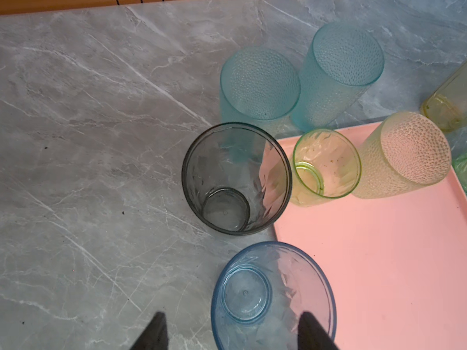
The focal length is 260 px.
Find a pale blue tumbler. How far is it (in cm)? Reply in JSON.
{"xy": [343, 65], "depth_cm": 26.9}
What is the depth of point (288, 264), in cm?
18.3
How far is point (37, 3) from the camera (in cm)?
39.9
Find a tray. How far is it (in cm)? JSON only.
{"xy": [434, 340], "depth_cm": 30.5}
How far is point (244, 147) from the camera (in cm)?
23.6
